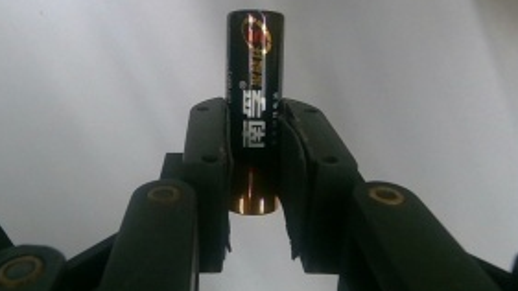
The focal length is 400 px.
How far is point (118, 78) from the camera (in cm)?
18.9
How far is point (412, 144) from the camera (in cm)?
20.3
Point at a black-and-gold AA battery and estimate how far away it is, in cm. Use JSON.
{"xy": [255, 26], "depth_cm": 9.8}
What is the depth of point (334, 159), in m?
0.08
